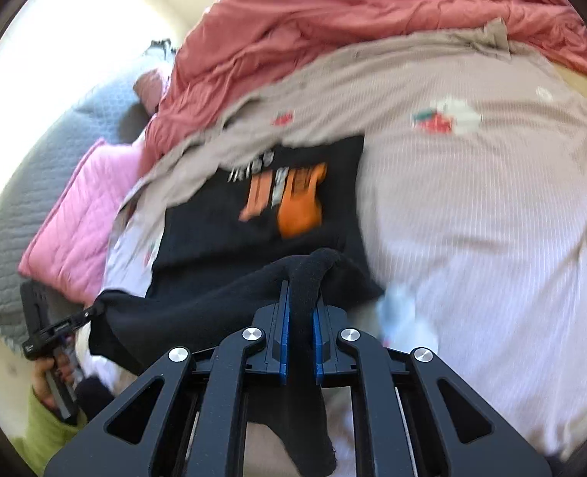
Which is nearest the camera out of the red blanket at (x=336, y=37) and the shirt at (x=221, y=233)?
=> the shirt
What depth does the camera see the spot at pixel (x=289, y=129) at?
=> 0.391 meters
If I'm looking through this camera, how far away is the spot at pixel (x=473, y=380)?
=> 0.105 meters
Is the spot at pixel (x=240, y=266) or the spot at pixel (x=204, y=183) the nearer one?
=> the spot at pixel (x=240, y=266)
